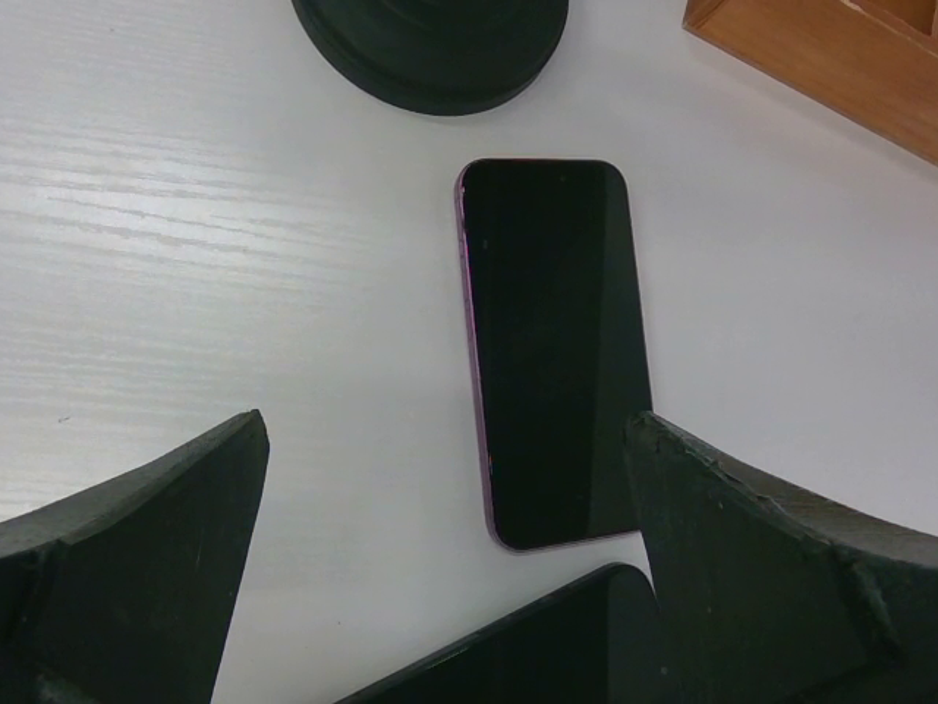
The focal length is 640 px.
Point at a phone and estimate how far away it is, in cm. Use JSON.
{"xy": [551, 286], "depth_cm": 24.3}
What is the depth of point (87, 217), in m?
0.208
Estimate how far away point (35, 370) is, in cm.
19.9
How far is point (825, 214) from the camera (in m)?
0.295
